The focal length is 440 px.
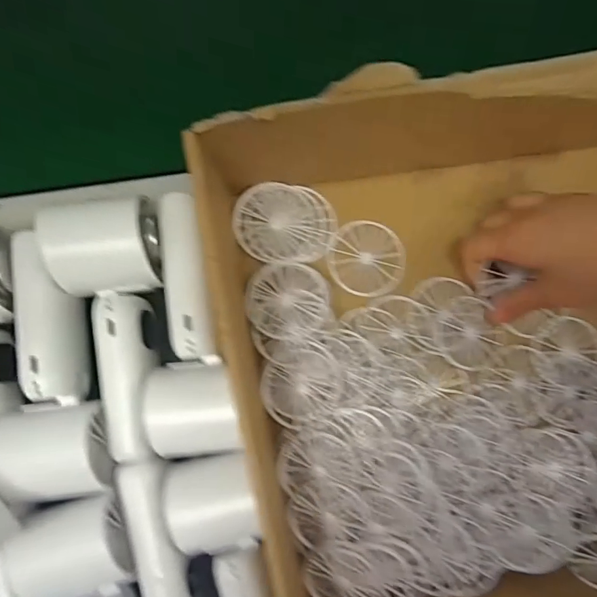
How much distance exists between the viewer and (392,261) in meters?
0.308

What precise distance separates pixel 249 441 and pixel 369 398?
9.7cm

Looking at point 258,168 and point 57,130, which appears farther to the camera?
point 57,130

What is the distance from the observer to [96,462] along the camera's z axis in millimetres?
264

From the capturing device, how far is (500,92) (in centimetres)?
26.1

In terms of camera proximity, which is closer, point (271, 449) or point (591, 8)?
point (271, 449)

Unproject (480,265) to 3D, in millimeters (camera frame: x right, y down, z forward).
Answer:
(123, -22, 285)

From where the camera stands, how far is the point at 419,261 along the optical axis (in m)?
0.355

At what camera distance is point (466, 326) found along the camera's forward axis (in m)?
0.293

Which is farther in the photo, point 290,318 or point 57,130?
point 57,130

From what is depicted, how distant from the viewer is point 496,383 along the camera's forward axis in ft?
0.929

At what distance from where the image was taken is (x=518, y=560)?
239 millimetres

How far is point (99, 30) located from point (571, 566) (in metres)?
0.944

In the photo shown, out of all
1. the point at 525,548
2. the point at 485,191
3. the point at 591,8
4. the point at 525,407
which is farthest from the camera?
the point at 591,8

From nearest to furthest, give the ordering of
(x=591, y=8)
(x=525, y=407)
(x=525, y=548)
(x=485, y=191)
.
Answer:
1. (x=525, y=548)
2. (x=525, y=407)
3. (x=485, y=191)
4. (x=591, y=8)

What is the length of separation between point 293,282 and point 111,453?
14.9 centimetres

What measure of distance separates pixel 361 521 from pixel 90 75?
822 millimetres

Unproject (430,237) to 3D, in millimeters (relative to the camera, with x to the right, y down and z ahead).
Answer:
(107, -46, 349)

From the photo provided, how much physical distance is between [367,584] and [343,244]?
8.96 inches

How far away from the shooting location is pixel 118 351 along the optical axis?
278 mm

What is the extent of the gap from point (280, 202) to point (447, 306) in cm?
13.3

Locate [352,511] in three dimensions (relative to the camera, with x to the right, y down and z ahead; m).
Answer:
(0.035, 0.138, 0.264)

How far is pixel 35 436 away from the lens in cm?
25.9
